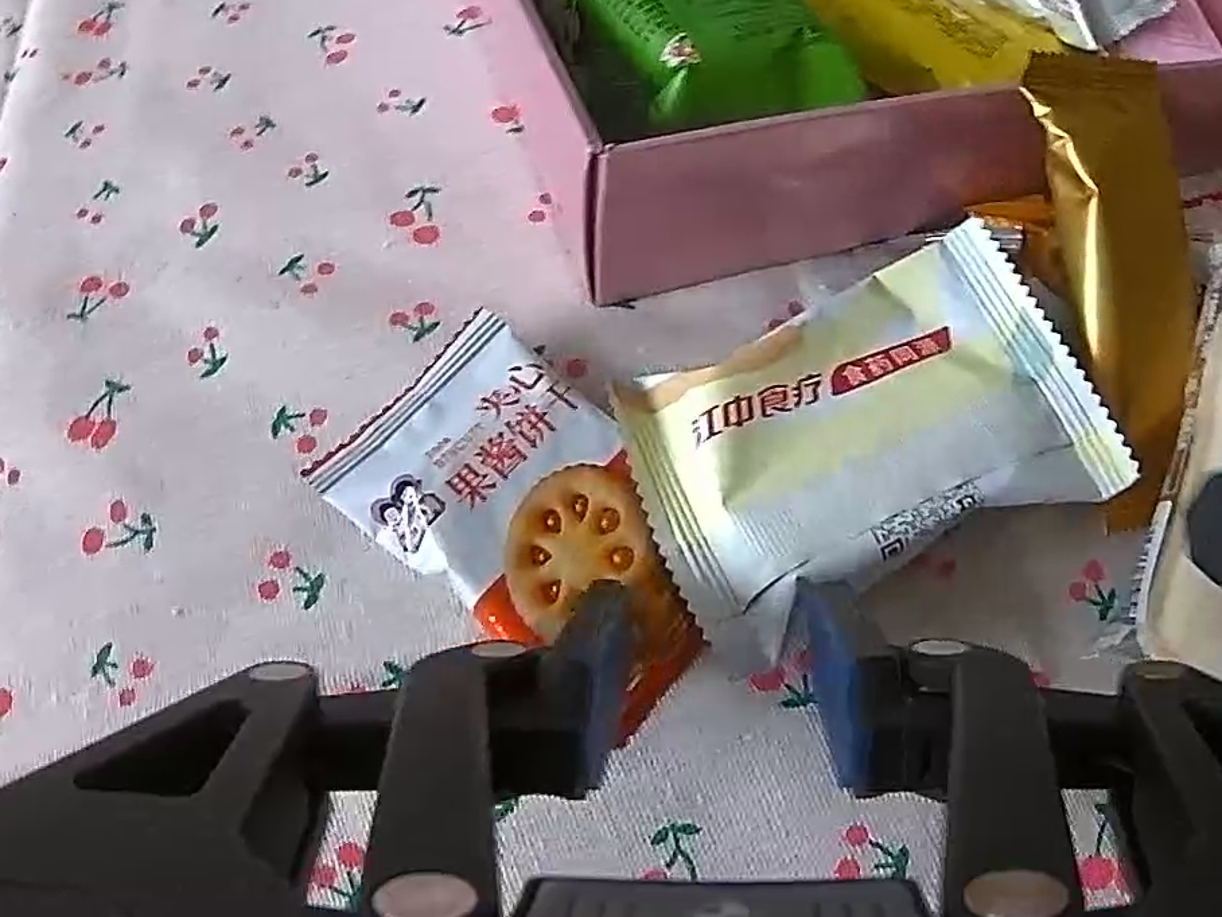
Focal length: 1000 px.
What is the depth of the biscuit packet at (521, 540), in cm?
18.1
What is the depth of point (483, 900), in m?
0.060
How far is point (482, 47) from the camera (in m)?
0.257
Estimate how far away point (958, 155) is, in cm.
21.3
